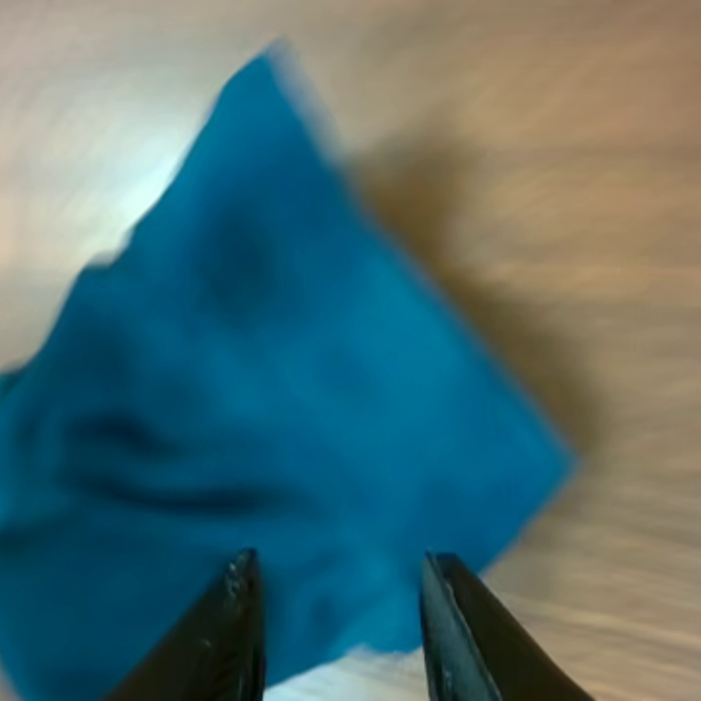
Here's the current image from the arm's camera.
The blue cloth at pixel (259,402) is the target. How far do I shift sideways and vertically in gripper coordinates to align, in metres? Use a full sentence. The alignment correction needed for the blue cloth at pixel (259,402) in the end effector's frame is 0.041m left and 0.057m down.
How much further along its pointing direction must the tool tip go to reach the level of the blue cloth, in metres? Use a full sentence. Along where the gripper points, the separation between its tips and the blue cloth is 0.156m.
